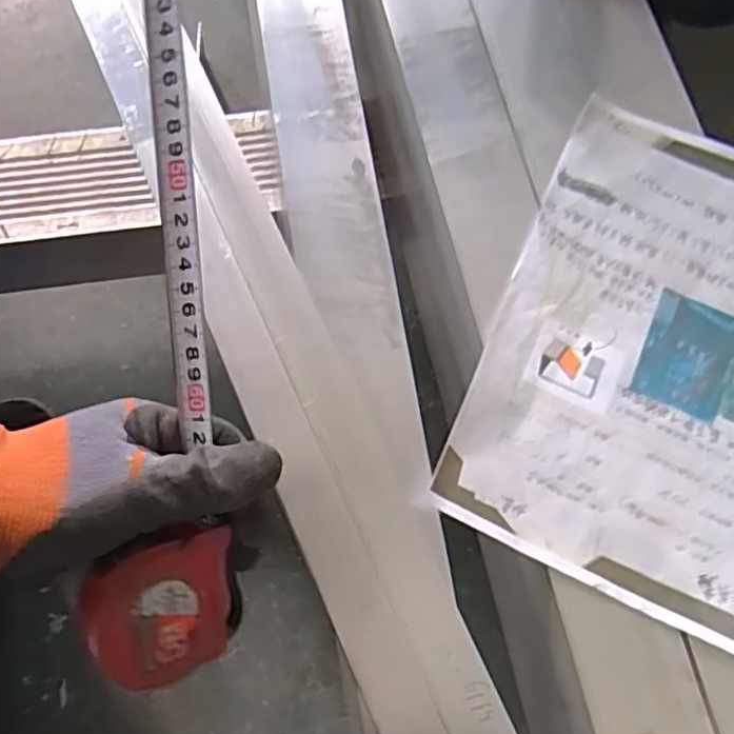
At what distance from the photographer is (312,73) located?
0.480 meters

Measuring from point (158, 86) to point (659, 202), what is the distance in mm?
335

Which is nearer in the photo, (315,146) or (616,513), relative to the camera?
(616,513)

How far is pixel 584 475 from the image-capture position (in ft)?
1.401

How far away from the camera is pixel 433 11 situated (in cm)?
50.3

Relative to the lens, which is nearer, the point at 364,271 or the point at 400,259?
the point at 364,271

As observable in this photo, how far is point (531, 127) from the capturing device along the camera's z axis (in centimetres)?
48.8

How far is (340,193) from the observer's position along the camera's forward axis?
0.458 m

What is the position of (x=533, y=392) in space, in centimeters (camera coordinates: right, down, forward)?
(9.5, 1.4, 43.4)

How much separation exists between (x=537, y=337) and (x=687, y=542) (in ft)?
0.452

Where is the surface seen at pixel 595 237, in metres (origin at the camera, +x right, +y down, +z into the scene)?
(0.141, -0.083, 0.471)

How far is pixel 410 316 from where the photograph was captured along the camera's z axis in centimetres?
77.4

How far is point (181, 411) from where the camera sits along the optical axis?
31.9 centimetres

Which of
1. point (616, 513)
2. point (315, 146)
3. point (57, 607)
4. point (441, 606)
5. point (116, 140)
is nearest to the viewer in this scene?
point (441, 606)

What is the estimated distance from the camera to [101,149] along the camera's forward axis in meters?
0.578

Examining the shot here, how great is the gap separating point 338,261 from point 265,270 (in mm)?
56

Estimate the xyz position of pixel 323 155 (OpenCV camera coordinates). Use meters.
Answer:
(-0.030, -0.140, 0.464)

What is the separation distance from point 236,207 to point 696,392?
0.958 feet

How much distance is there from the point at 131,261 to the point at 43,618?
0.352 m

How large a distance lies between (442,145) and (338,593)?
0.292 metres

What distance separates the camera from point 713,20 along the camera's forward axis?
597mm

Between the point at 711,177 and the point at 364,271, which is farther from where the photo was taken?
the point at 711,177

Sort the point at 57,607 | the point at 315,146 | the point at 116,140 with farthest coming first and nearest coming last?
the point at 57,607 > the point at 116,140 > the point at 315,146
